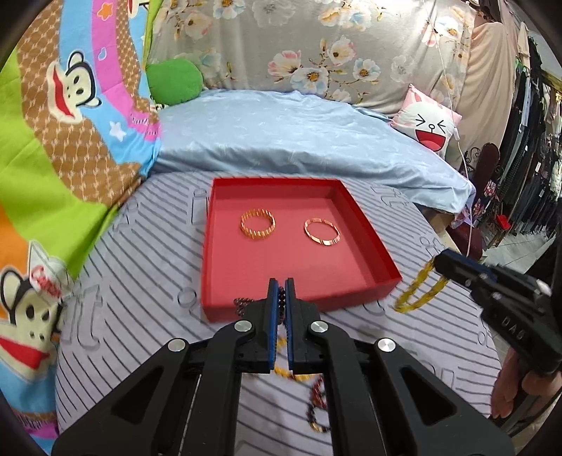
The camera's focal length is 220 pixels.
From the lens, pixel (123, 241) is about 285 mm away.
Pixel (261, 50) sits 854 mm from the camera.
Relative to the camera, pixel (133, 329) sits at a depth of 195 mm.
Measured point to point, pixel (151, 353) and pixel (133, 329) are 40 mm apart.
